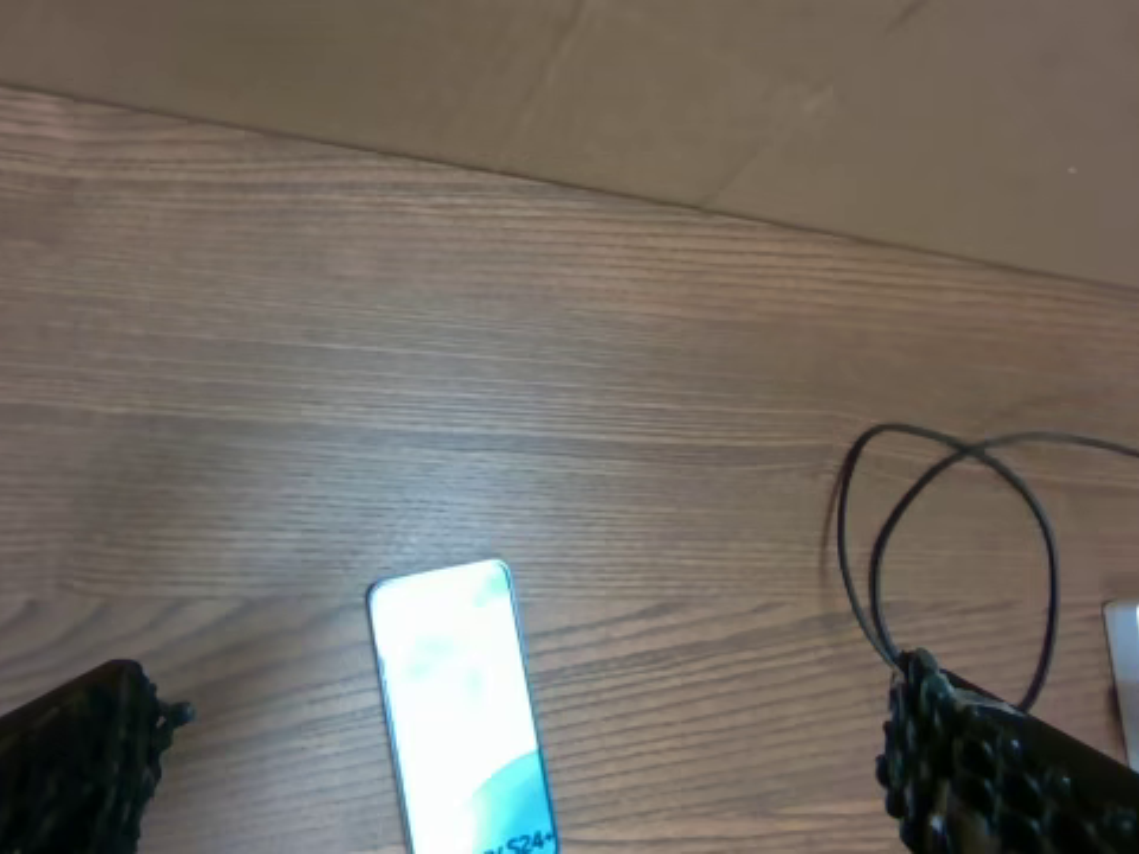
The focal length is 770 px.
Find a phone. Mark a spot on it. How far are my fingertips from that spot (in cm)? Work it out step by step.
Where the fingertips would meet: at (523, 701), depth ≈ 9.5 cm
Phone: at (473, 781), depth ≈ 38.9 cm
Ahead = object depth - fingertip depth = 38.9 - 9.5 = 29.4 cm
Right of the fingertips ≈ -2.8 cm
Down from the fingertips ≈ 14.5 cm
Straight-line distance = √(ahead² + right² + down²) = √(29.4² + (-2.8)² + 14.5²) = 32.9 cm
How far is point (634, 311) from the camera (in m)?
0.484
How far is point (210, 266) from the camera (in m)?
0.405
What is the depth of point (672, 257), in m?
0.501
